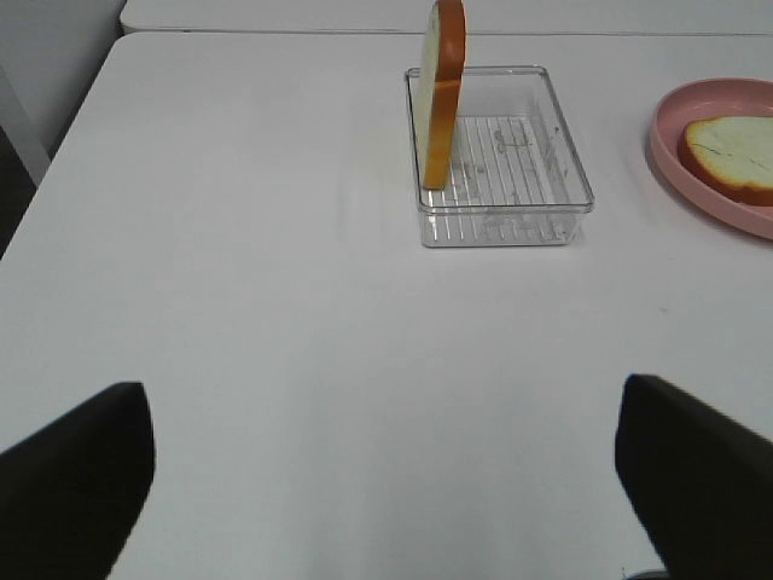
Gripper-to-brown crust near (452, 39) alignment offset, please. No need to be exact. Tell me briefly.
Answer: 2 inches right and 3 inches up, then it's aligned.
